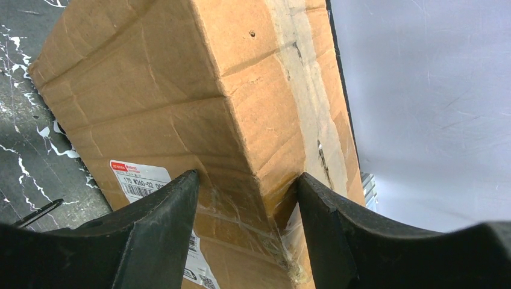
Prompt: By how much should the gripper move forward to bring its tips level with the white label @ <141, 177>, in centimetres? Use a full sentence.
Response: The forward offset of the white label @ <141, 177> from the gripper's fingertips along the gripper's pointing direction is 2.1 cm.

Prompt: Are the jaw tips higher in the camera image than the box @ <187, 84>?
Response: No.

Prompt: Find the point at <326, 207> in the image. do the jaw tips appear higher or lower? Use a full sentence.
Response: The jaw tips are higher in the image.

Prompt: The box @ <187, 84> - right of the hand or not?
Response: no

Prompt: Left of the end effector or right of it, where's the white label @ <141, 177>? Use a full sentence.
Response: With respect to the fingers, the white label @ <141, 177> is located on the left.

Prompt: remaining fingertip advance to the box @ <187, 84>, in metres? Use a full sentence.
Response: The gripper's remaining advance to be level with the box @ <187, 84> is 0.014 m.

